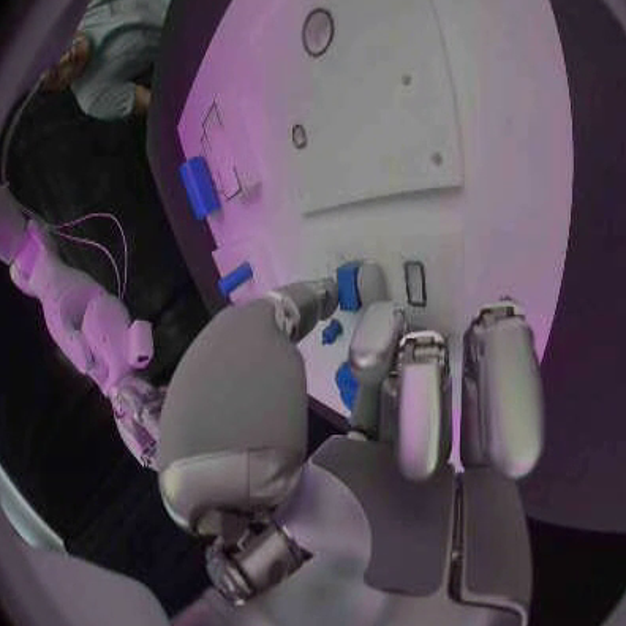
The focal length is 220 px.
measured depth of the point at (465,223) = 8 cm
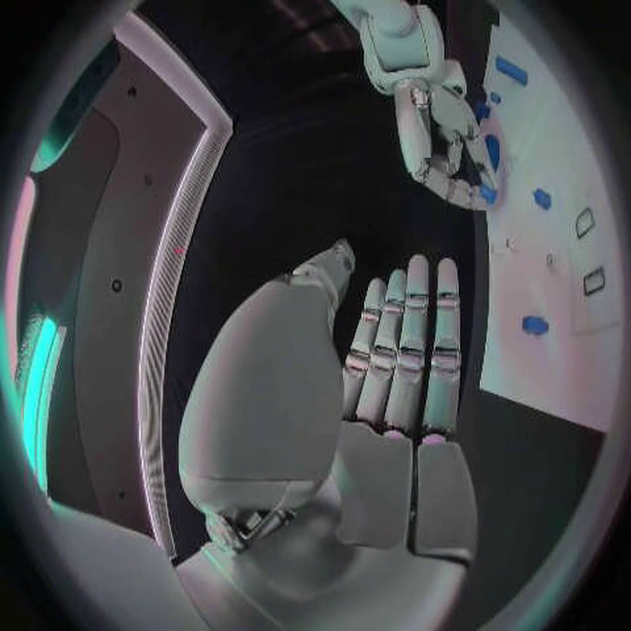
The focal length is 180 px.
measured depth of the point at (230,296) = 72 cm
